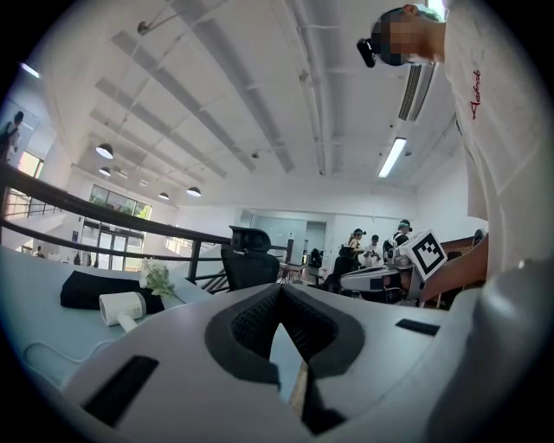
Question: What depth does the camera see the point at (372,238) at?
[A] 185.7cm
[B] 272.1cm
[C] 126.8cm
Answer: B

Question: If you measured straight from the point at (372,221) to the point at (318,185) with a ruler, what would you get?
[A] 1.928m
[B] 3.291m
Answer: A

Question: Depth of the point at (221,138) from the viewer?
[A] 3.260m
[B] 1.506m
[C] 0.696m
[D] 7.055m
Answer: A

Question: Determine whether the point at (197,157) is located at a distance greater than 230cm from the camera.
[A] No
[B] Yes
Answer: B

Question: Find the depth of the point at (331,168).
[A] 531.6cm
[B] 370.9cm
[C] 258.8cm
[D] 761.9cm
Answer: B

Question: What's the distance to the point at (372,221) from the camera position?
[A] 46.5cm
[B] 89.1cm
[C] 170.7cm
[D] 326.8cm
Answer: D

